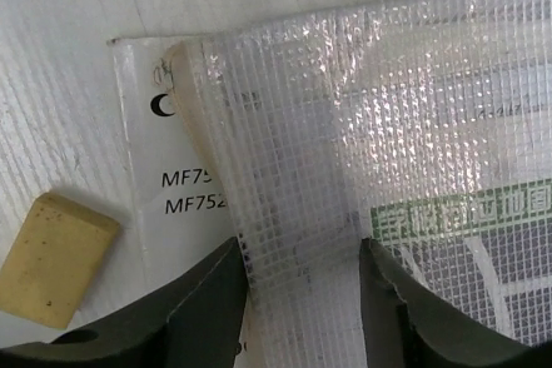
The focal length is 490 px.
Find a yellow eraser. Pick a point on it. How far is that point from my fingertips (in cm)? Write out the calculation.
Where the fingertips would meet: at (302, 249), depth ≈ 14.9 cm
Yellow eraser: at (63, 240), depth ≈ 13.0 cm
Forward = object depth − fingertip depth = 13.0 − 14.9 = -1.9 cm
Right of the fingertips ≈ -6.3 cm
Down from the fingertips ≈ -0.4 cm
Straight-line distance = √(forward² + right² + down²) = √((-1.9)² + (-6.3)² + (-0.4)²) = 6.6 cm
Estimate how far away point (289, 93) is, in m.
0.142
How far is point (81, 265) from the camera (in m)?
0.133
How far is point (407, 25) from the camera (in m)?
0.147
